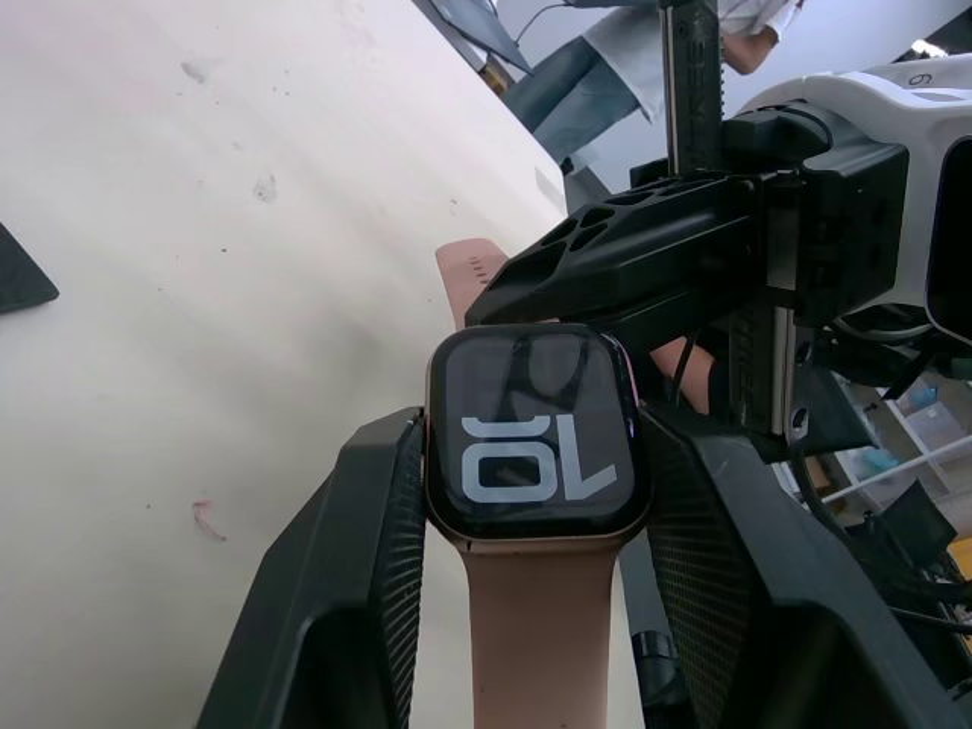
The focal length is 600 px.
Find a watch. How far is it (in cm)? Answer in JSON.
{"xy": [538, 485], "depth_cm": 8.5}
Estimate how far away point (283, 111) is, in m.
0.264
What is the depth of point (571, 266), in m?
0.107
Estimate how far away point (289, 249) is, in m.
0.215
